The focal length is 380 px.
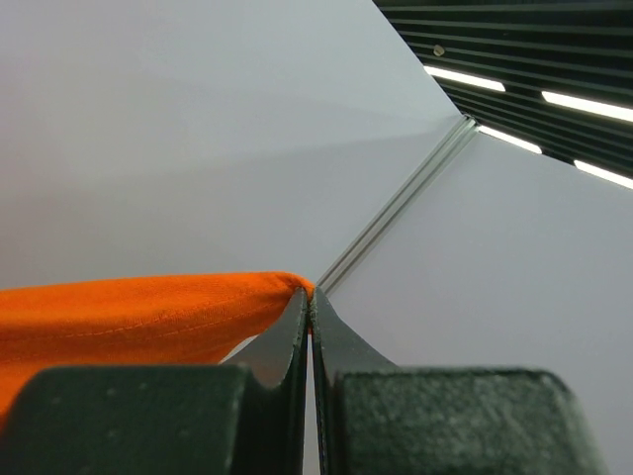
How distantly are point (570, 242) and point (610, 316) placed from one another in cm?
11.1

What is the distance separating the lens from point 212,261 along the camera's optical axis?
0.729m

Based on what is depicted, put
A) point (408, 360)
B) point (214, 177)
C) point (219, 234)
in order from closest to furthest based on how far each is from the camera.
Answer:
point (408, 360), point (214, 177), point (219, 234)

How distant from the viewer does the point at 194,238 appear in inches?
27.32

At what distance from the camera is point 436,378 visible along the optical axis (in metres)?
0.033

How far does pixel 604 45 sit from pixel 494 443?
6.402ft

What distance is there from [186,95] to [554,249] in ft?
1.915

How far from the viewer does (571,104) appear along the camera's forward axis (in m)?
1.766

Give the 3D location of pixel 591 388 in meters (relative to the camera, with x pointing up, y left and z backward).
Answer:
(-0.181, -0.333, -0.450)

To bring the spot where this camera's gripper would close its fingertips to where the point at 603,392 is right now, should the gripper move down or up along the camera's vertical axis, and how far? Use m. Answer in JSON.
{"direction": "down", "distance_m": 0.162}

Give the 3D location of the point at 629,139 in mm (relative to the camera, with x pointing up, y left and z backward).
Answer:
(438, -1437, -1713)

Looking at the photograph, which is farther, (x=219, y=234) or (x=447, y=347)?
(x=219, y=234)

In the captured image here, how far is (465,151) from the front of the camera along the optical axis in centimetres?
72.2

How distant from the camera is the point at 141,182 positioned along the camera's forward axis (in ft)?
2.016

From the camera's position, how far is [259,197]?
694 millimetres

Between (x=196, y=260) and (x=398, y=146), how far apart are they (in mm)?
439

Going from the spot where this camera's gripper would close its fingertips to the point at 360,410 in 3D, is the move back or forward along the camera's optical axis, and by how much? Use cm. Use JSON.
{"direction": "back", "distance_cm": 11.6}

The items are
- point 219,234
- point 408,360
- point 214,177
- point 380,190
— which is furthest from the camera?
point 380,190

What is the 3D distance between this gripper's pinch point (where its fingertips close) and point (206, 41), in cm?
51.7

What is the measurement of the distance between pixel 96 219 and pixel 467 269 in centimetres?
61.0

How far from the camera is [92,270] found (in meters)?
0.662

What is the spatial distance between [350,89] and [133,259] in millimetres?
480

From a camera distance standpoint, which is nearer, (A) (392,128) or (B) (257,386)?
(B) (257,386)

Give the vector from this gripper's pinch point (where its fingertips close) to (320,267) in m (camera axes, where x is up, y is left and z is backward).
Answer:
(-0.048, -0.020, -0.673)

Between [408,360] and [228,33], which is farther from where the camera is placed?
[228,33]

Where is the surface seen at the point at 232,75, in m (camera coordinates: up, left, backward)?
(0.243, 0.120, -0.578)

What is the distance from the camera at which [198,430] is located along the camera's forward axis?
3.0 centimetres
